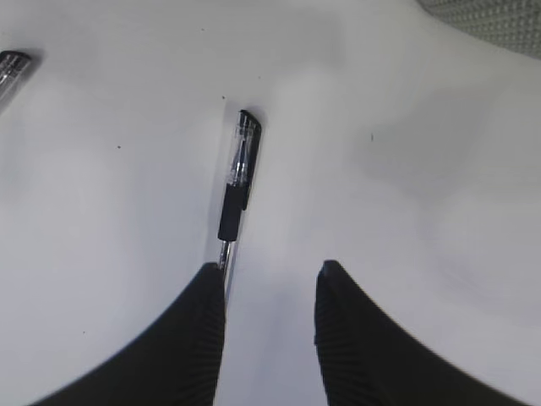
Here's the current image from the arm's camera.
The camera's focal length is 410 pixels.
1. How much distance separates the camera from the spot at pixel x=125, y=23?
Somewhere near 8 in.
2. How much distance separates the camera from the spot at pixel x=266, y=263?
Somewhere near 9 in.
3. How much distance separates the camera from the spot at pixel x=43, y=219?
Somewhere near 8 in.
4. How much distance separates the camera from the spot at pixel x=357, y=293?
Somewhere near 4 in.
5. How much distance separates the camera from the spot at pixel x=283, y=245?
Somewhere near 9 in.
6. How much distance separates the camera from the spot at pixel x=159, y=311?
Somewhere near 9 in.
